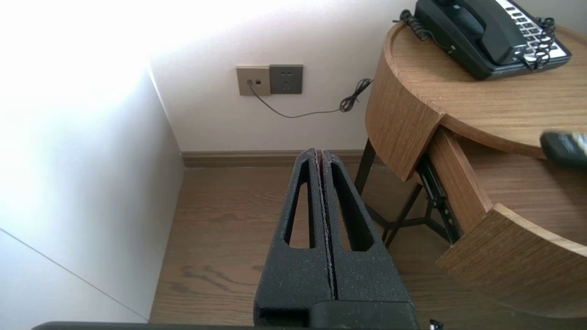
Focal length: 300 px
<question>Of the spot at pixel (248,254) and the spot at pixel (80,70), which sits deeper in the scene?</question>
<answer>spot at pixel (248,254)</answer>
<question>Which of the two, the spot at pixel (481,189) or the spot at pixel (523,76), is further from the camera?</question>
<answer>spot at pixel (523,76)</answer>
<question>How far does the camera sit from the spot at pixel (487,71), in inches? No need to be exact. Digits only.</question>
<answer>16</answer>
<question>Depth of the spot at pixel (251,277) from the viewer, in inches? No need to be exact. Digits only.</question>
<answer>31</answer>
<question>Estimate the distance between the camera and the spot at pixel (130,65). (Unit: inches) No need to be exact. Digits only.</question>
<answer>25</answer>
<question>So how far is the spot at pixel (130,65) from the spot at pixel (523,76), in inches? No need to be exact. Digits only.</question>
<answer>29</answer>
